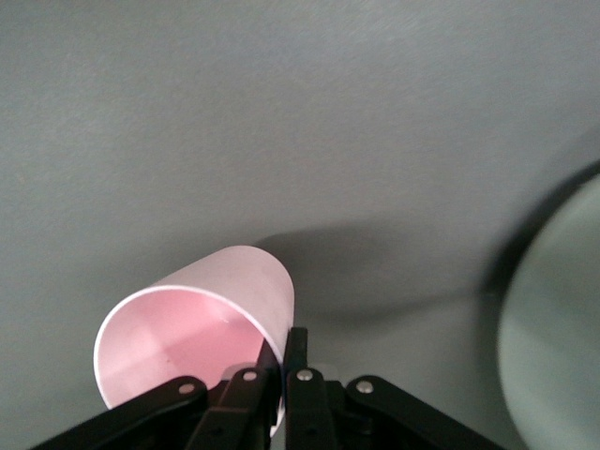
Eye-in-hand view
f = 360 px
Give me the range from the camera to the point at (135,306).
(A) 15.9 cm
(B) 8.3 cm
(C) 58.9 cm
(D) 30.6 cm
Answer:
A
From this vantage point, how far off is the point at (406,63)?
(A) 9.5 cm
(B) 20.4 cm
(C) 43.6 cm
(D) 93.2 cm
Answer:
B
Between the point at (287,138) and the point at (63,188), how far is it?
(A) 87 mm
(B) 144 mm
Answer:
B
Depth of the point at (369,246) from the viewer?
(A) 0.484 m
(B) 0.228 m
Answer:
B
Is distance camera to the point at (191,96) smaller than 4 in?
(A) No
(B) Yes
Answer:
A
